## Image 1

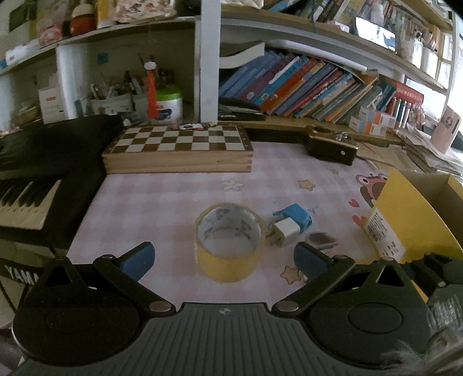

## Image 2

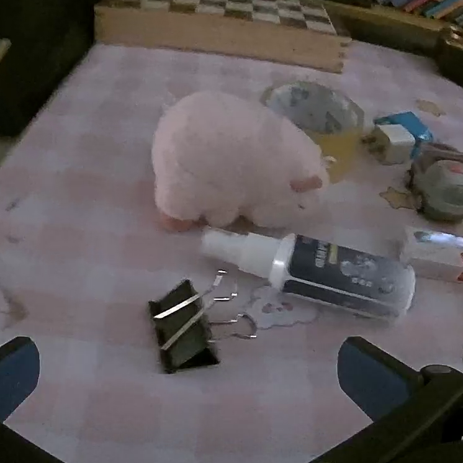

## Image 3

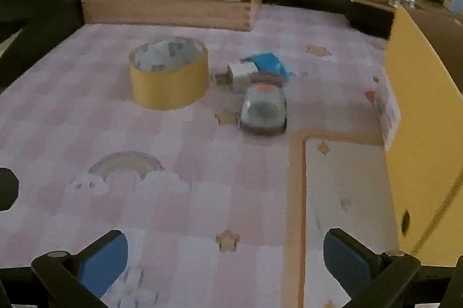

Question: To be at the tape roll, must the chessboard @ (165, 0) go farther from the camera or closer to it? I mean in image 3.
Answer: closer

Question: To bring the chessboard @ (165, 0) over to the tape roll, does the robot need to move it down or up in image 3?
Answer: down

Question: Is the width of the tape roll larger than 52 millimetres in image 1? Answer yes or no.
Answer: yes

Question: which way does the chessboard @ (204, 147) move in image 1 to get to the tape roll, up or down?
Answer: down

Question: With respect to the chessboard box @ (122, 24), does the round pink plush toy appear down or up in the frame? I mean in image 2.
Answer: down

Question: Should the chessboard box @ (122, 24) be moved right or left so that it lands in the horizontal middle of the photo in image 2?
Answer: right

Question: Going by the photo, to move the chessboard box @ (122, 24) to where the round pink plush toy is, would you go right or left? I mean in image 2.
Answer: right

